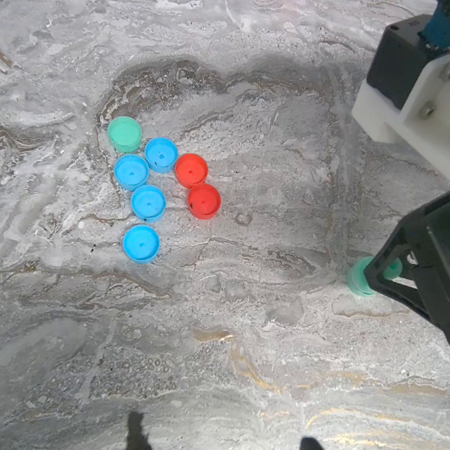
How wide does the blue cap at x=140, y=243 measure in millimeters?
roughly 26 millimetres

what is distance of the blue cap at x=140, y=243 to the camera
(Unit: millimeters)
About 242 millimetres.

Determine the distance from the green cap at x=123, y=127 to the blue cap at x=140, y=243. (Unit: millimeters)
Close to 93 millimetres.

Distance of the green cap at x=123, y=127 from the lens in millimeters?
I'd say 263 millimetres.

please estimate depth for the small red cap at x=204, y=200
(Unit: millimeters)
Estimated at 258 millimetres.

